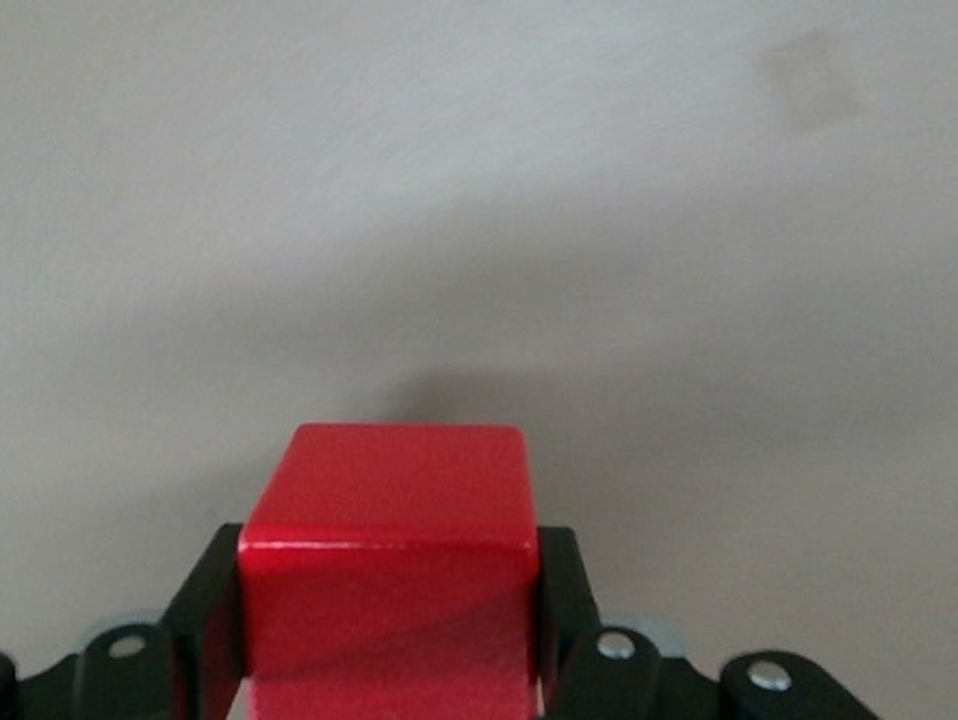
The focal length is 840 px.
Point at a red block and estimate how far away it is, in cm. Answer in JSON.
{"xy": [389, 562], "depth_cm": 13.5}
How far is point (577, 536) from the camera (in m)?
0.27
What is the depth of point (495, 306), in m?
0.27
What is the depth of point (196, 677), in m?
0.12
